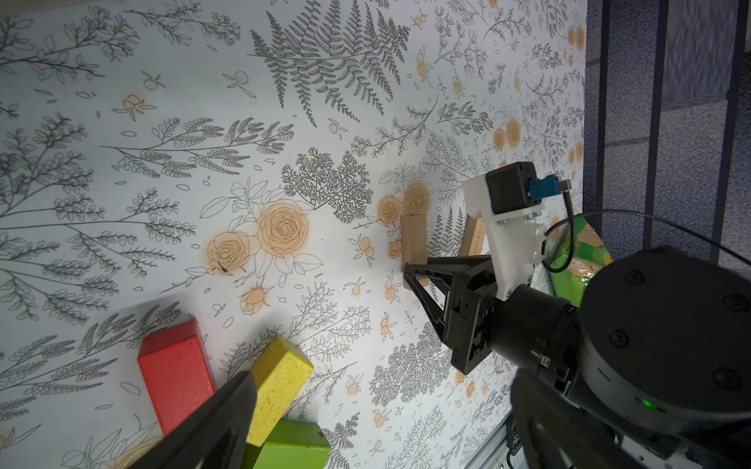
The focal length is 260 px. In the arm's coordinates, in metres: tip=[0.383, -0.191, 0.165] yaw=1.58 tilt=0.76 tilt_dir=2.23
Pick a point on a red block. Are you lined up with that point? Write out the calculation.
Red block: at (173, 365)
Going straight down, the gripper lands at: (271, 294)
Error right in the image ≈ -0.061 m
Error up in the image ≈ -0.023 m
Image right, in the arm's axes = (cos(yaw), sin(yaw)) = (cos(1.58), sin(1.58)) = (-0.009, 1.000)
Image up, in the arm's axes = (-sin(yaw), cos(yaw)) = (-1.000, -0.009)
Move = error right · image right + error up · image up = -0.061 · (-0.009, 1.000) + (-0.023) · (-1.000, -0.009) = (0.024, -0.061) m
New position = tip + move = (0.383, -0.191) + (0.024, -0.061) = (0.407, -0.252) m
Length of the move = √(0.024² + (-0.061)²) = 0.066 m
Lined up (within 0.02 m)? 0.066 ≥ 0.02, so no
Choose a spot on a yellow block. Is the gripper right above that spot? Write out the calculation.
Yellow block: at (282, 368)
Going straight down, the gripper lands at: (271, 294)
Error right in the image ≈ 0.001 m
Error up in the image ≈ -0.045 m
Image right, in the arm's axes = (cos(yaw), sin(yaw)) = (cos(1.58), sin(1.58)) = (-0.009, 1.000)
Image up, in the arm's axes = (-sin(yaw), cos(yaw)) = (-1.000, -0.009)
Move = error right · image right + error up · image up = 0.001 · (-0.009, 1.000) + (-0.045) · (-1.000, -0.009) = (0.045, 0.001) m
New position = tip + move = (0.383, -0.191) + (0.045, 0.001) = (0.428, -0.190) m
Length of the move = √(0.045² + 0.001²) = 0.045 m
Lined up (within 0.02 m)? 0.045 ≥ 0.02, so no
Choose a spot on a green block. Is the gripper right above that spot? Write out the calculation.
Green block: at (295, 446)
Going straight down, the gripper lands at: (271, 294)
Error right in the image ≈ 0.010 m
Error up in the image ≈ -0.107 m
Image right, in the arm's axes = (cos(yaw), sin(yaw)) = (cos(1.58), sin(1.58)) = (-0.009, 1.000)
Image up, in the arm's axes = (-sin(yaw), cos(yaw)) = (-1.000, -0.009)
Move = error right · image right + error up · image up = 0.010 · (-0.009, 1.000) + (-0.107) · (-1.000, -0.009) = (0.107, 0.011) m
New position = tip + move = (0.383, -0.191) + (0.107, 0.011) = (0.490, -0.180) m
Length of the move = √(0.107² + 0.011²) = 0.108 m
Lined up (within 0.02 m)? 0.108 ≥ 0.02, so no
